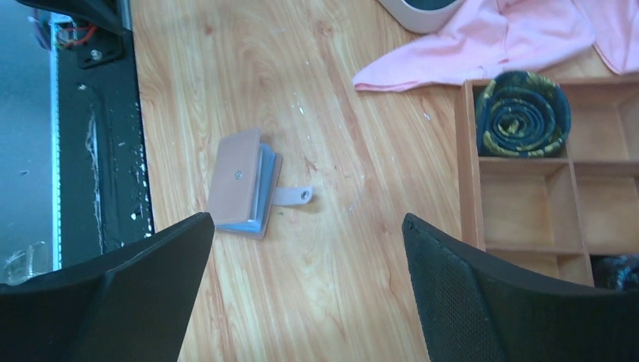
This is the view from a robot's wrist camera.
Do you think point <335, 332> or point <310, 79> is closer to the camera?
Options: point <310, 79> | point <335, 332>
point <335, 332>
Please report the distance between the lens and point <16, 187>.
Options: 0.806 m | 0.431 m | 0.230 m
0.431 m
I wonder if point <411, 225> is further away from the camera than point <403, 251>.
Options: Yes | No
No
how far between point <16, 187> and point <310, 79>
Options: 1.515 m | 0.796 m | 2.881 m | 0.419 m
0.419 m
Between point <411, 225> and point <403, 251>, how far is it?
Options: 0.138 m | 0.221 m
0.221 m
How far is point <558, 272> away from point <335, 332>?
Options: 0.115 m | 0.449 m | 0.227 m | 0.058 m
0.227 m
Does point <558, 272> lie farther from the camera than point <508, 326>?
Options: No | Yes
Yes
